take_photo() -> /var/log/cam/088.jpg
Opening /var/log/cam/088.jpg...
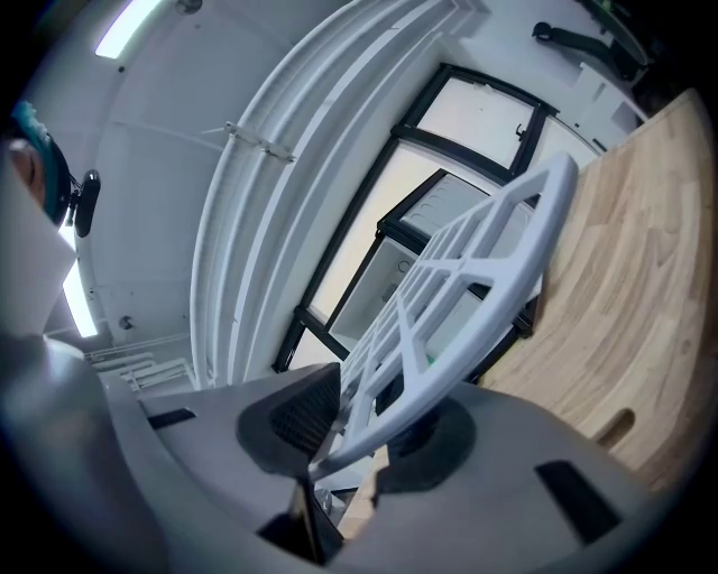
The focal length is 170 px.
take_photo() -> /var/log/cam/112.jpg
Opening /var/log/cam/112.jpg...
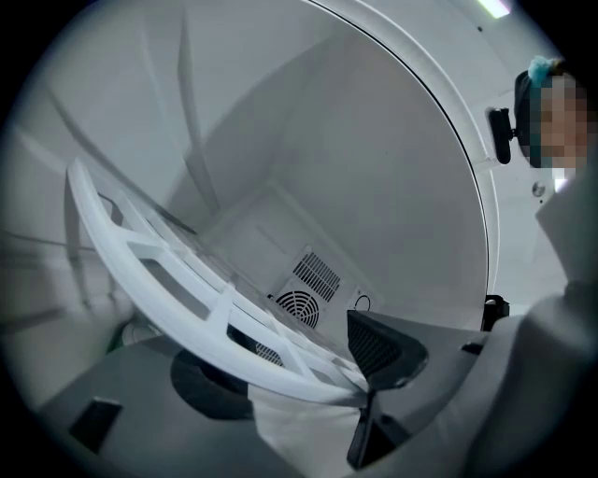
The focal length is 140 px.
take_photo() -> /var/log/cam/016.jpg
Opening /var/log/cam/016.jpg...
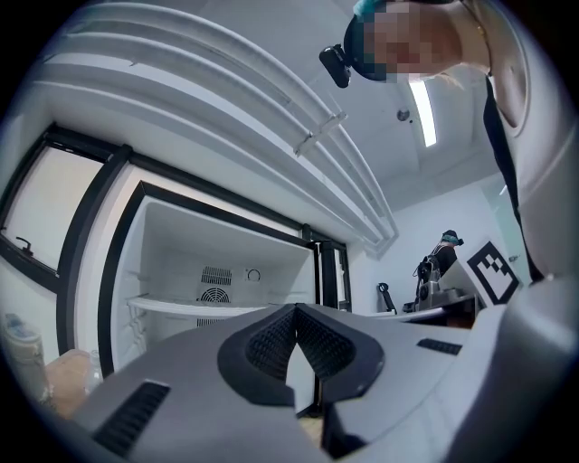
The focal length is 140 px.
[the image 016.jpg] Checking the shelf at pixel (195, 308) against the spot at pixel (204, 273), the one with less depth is the shelf at pixel (195, 308).
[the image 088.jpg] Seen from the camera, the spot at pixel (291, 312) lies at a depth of 143.4 centimetres.
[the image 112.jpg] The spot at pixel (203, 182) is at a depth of 8.5 centimetres.
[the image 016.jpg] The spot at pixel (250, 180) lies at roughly 87.2 centimetres from the camera.
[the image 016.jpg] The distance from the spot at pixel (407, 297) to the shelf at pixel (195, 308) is 279.8 centimetres.
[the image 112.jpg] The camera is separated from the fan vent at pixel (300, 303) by 19.5 centimetres.
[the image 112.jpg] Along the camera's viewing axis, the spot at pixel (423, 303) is 18.4 centimetres out.
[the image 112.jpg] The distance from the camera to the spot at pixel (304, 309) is 19.5 centimetres.
